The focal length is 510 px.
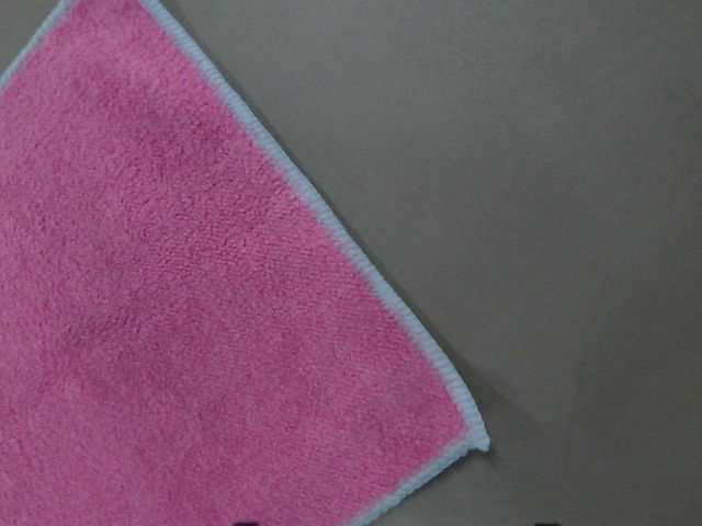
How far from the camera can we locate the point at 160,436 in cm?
21.0

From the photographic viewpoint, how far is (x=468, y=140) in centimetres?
17.3

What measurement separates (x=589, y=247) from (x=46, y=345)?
0.226 m

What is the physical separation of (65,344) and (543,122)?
214 millimetres

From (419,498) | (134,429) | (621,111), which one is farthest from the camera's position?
(134,429)

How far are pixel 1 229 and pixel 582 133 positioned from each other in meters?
0.246

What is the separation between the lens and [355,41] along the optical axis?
18.3 cm

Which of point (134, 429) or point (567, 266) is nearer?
point (567, 266)

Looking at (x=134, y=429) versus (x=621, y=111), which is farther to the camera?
(x=134, y=429)

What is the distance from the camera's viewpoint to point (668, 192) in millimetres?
156

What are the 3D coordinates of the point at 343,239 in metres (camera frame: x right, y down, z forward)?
(-0.003, -0.008, 0.186)

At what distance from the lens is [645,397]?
160 mm

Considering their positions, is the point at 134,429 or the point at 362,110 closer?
the point at 362,110

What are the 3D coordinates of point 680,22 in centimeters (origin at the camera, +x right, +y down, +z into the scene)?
(10.1, -7.3, 15.4)

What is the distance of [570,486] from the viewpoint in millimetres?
167

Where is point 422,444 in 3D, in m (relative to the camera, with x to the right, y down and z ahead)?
(0.025, 0.065, 0.180)

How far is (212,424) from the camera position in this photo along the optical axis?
0.203 m

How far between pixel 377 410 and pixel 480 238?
7.2 centimetres

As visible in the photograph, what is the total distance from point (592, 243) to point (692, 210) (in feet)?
0.098

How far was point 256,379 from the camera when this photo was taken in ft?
0.647

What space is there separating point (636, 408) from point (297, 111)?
154 mm

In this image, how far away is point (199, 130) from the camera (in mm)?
201

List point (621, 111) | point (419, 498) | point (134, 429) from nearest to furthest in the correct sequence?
1. point (621, 111)
2. point (419, 498)
3. point (134, 429)
